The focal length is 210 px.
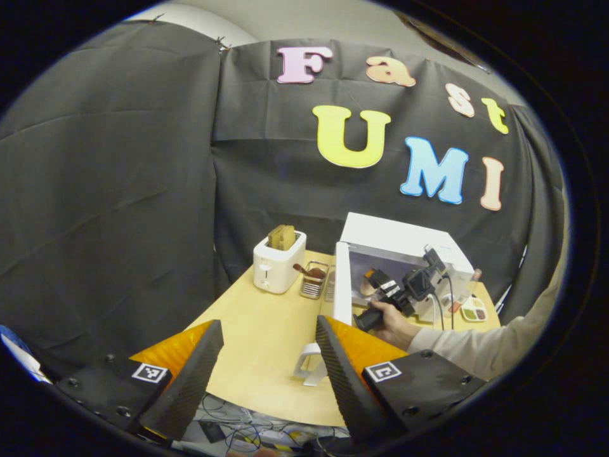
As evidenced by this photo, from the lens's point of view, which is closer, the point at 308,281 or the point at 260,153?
the point at 308,281

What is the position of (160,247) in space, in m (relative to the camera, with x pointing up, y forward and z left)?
(-0.087, 0.663, 0.573)

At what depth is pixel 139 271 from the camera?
572 mm

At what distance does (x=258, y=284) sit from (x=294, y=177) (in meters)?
0.548

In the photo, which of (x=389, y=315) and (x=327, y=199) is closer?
(x=389, y=315)

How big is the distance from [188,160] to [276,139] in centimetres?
40.4

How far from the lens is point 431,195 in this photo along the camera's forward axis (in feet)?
2.817

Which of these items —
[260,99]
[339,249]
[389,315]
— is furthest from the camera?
[260,99]

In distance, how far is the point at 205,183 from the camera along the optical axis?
0.842m

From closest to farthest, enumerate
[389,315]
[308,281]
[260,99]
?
[389,315], [308,281], [260,99]

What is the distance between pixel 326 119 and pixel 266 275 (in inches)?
30.59

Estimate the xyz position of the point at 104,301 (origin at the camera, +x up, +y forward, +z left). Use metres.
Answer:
(-0.306, 0.411, 0.703)

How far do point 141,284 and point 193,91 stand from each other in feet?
3.257

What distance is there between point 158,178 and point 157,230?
9.26 inches

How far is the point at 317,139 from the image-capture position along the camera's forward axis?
82.3 cm

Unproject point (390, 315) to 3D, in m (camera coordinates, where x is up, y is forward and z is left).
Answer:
(-0.191, 0.348, -0.181)

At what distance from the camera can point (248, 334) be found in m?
0.481

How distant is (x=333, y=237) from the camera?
99.1 centimetres

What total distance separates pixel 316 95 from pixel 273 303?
993mm

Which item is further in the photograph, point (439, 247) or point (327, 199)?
point (327, 199)

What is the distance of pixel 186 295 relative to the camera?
0.817m

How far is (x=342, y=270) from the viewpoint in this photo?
1.413 feet

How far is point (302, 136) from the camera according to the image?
82.2cm
